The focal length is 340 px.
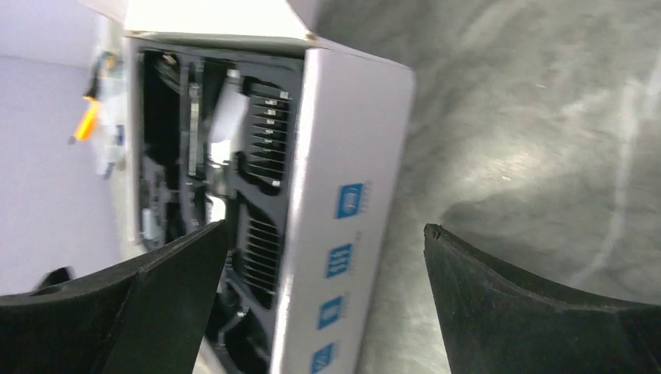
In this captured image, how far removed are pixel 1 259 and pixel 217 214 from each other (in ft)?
2.381

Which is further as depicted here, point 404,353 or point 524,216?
point 404,353

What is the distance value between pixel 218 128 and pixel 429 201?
130mm

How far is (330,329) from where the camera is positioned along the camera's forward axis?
0.564 ft

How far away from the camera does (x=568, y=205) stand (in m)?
0.117

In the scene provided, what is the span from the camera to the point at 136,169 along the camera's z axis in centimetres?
33.3

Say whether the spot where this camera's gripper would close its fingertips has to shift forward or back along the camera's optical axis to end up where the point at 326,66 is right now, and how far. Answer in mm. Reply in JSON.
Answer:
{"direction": "back", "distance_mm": 32}

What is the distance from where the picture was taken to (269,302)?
0.555 ft

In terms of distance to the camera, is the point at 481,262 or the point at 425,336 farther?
the point at 425,336

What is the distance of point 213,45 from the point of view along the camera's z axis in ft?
0.669

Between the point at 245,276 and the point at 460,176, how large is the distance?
0.124 metres

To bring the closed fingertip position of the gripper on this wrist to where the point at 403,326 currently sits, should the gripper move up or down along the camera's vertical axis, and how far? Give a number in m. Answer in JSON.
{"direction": "down", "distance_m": 0.054}

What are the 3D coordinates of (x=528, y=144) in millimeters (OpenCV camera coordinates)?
(71, -15, 124)

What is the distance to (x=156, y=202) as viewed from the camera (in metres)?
0.304

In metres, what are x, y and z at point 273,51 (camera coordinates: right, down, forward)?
(-0.028, -0.061, 0.153)

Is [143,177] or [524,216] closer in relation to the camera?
[524,216]

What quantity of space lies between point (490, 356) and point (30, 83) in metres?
1.020

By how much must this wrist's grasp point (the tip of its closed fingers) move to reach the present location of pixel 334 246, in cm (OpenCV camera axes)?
(0.5, 0.9, 0.2)

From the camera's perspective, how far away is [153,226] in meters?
0.313

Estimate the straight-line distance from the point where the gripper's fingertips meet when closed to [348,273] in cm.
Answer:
3.2

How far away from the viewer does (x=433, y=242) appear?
0.130m

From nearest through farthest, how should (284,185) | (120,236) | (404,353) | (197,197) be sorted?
(284,185) → (404,353) → (197,197) → (120,236)

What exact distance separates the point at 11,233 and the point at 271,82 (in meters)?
0.811

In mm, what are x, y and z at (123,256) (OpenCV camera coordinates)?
(-457, 153, 718)

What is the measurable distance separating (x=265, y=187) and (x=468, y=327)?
0.350 feet

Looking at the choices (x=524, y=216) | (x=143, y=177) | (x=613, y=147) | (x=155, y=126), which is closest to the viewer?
(x=613, y=147)

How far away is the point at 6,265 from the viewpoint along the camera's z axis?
0.646 m
